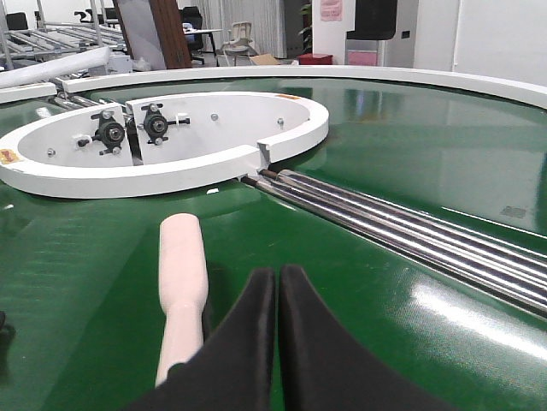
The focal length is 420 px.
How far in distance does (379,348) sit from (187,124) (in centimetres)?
91.4

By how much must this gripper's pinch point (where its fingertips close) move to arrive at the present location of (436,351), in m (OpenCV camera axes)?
(0.121, 0.090, 0.200)

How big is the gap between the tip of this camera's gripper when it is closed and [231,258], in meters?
0.341

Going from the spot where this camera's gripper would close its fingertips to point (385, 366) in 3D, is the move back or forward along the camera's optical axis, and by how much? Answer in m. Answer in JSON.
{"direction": "back", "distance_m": 0.051}

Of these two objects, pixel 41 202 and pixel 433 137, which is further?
pixel 433 137

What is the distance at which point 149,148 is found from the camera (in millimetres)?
1110

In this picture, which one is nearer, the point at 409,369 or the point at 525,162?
the point at 409,369

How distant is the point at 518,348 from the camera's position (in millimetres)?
318

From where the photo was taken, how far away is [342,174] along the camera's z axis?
671mm

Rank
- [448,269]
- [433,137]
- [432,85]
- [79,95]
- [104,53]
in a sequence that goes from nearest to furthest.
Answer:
[448,269] < [433,137] < [432,85] < [79,95] < [104,53]

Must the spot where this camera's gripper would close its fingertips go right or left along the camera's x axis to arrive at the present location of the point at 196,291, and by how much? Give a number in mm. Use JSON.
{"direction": "left", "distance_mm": 56}

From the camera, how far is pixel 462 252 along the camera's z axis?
44.1 cm

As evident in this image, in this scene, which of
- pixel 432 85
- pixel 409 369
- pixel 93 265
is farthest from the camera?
pixel 432 85

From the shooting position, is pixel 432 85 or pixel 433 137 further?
pixel 432 85

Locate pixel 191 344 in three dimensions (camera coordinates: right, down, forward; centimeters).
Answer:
(-4.6, 8.5, 23.7)

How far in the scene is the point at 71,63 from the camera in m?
1.814

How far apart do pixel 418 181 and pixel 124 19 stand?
6.754 ft

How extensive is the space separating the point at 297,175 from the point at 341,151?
0.464 ft

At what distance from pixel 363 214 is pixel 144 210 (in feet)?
0.949

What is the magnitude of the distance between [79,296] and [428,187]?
0.462 metres

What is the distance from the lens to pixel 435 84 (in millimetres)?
1277

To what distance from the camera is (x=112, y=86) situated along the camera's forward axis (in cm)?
153.0

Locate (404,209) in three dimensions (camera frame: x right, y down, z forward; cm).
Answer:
(16.7, 2.3, 54.4)

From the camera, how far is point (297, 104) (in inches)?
38.28

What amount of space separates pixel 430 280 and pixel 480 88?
0.919 meters

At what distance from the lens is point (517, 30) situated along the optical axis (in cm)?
294.5

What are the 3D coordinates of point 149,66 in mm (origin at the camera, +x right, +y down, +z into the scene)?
(-638, -637, 2166)
